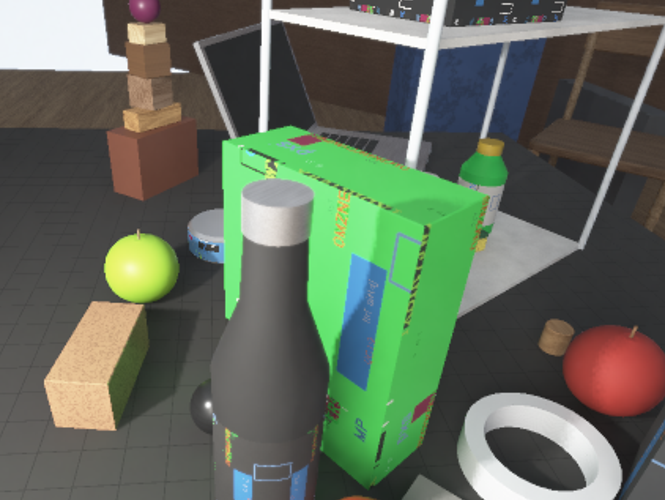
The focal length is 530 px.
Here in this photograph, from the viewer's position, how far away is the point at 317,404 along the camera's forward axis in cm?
25.0

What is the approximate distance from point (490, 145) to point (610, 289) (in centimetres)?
21.4

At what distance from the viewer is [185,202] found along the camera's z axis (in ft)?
2.427

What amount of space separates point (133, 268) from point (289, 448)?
0.296 metres

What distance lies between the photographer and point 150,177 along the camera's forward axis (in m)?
0.733

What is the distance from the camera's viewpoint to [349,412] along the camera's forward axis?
1.142 feet

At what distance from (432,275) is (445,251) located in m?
0.014

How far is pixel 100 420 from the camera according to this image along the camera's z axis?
1.218 feet

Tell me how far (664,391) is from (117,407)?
0.416m

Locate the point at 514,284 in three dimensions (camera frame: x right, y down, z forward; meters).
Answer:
(0.203, 0.041, 0.622)

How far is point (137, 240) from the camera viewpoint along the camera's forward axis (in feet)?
1.636

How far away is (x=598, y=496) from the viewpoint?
0.353 meters

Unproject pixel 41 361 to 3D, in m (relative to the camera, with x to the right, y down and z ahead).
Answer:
(-0.254, 0.098, 0.432)

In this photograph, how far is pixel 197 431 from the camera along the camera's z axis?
1.270ft

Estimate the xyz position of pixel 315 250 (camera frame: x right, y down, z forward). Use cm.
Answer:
(-1.1, 0.0, 32.1)

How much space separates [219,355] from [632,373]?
0.328 meters

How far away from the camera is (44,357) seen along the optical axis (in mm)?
437
